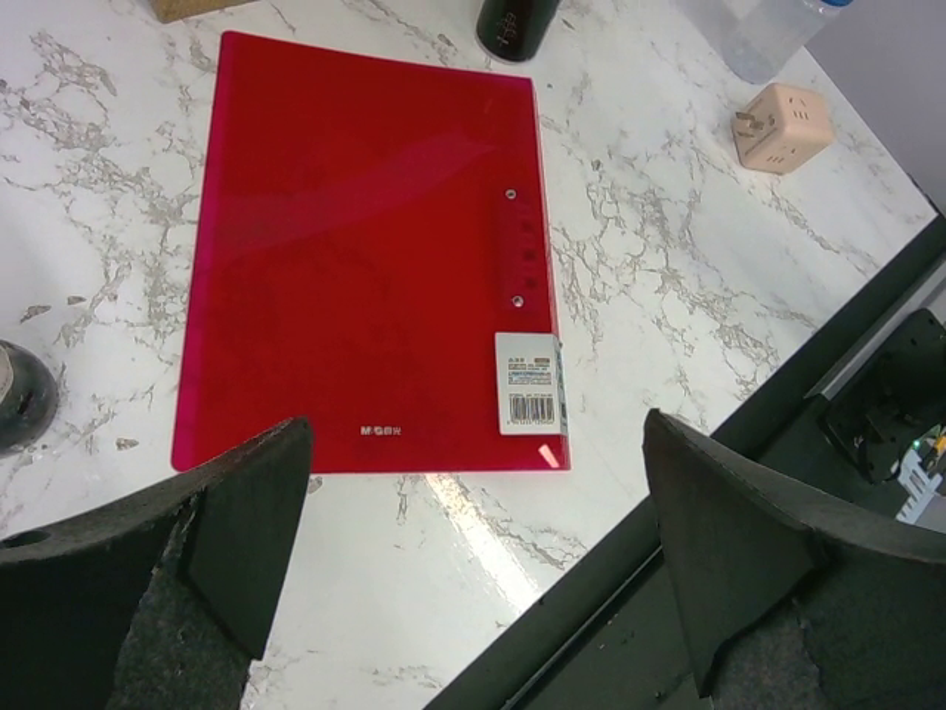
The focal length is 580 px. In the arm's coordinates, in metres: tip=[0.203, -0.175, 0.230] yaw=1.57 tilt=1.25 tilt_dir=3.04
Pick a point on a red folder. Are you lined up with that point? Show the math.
Red folder: at (373, 232)
Spot straight below the gripper: (370, 513)
Error right in the picture ≈ -0.011 m
Error up in the picture ≈ 0.186 m
Picture right, in the arm's axes = (cos(yaw), sin(yaw)) = (cos(1.57), sin(1.57)) = (0.001, 1.000)
Picture up, in the arm's axes = (-sin(yaw), cos(yaw)) = (-1.000, 0.001)
Move = error right × picture right + error up × picture up = -0.011 × (0.001, 1.000) + 0.186 × (-1.000, 0.001) = (-0.186, -0.011) m
New position = tip + move = (0.203, -0.175) + (-0.186, -0.011) = (0.017, -0.186) m
Distance to move = √((-0.186)² + (-0.011)²) = 0.186 m
Lined up (within 0.02 m)? 0.186 ≥ 0.02, so no
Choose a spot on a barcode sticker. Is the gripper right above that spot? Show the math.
Barcode sticker: at (529, 388)
Spot straight below the gripper: (370, 513)
Error right in the picture ≈ 0.099 m
Error up in the picture ≈ 0.083 m
Picture right, in the arm's axes = (cos(yaw), sin(yaw)) = (cos(1.57), sin(1.57)) = (0.001, 1.000)
Picture up, in the arm's axes = (-sin(yaw), cos(yaw)) = (-1.000, 0.001)
Move = error right × picture right + error up × picture up = 0.099 × (0.001, 1.000) + 0.083 × (-1.000, 0.001) = (-0.083, 0.099) m
New position = tip + move = (0.203, -0.175) + (-0.083, 0.099) = (0.120, -0.076) m
Distance to move = √((-0.083)² + 0.099²) = 0.129 m
Lined up (within 0.02 m)? 0.129 ≥ 0.02, so no
